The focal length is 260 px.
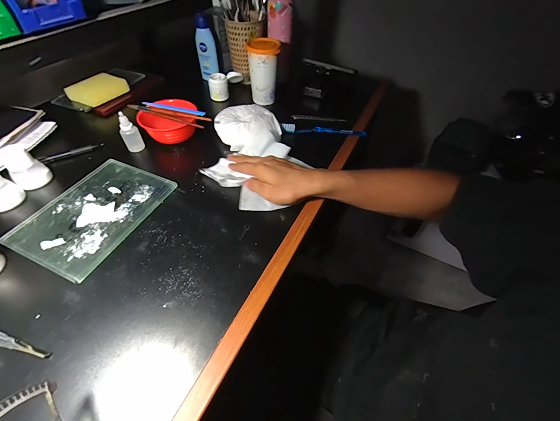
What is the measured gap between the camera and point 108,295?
330mm

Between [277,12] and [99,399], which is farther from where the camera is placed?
[277,12]

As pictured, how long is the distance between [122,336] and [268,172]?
284mm

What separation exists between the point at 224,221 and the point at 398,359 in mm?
328

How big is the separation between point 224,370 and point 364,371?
0.869ft

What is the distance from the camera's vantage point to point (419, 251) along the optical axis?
49.78 inches

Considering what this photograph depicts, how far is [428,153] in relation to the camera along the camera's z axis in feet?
3.23

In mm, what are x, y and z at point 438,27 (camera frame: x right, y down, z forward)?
(382, -440, 629)

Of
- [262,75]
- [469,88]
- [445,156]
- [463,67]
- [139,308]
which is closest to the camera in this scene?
[139,308]

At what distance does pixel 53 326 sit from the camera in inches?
11.95

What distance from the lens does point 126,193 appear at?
428 mm

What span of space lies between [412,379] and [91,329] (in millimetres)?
402

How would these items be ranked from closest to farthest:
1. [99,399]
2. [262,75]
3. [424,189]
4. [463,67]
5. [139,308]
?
[99,399] < [139,308] < [424,189] < [262,75] < [463,67]

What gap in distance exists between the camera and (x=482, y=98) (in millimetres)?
856

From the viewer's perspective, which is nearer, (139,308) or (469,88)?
(139,308)

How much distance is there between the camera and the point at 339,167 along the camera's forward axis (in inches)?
23.23

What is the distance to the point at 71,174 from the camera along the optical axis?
51.6cm

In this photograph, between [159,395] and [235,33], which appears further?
[235,33]

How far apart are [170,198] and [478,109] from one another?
103.8 cm

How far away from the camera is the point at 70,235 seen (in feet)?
1.22

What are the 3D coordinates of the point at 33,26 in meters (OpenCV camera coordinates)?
(-0.363, -0.270, 0.384)

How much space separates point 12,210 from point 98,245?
18.6 centimetres

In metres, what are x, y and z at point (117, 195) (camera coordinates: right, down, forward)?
(-0.265, -0.025, 0.426)
